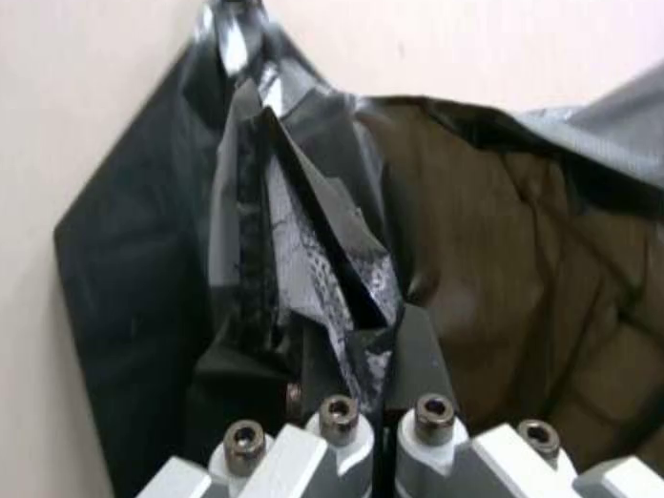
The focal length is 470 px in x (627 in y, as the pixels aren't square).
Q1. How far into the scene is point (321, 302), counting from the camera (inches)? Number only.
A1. 5.2

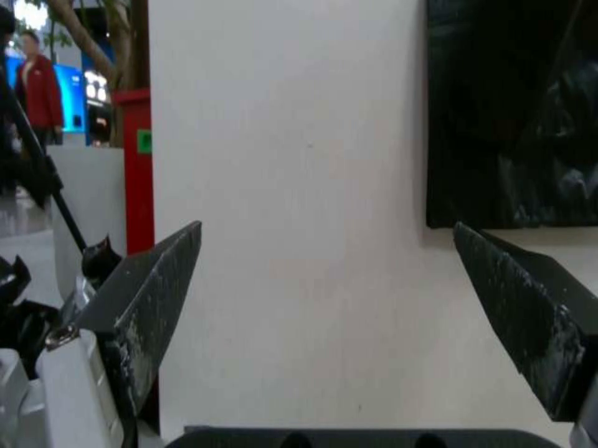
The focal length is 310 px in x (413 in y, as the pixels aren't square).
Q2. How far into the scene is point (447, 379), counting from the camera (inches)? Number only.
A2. 18.3

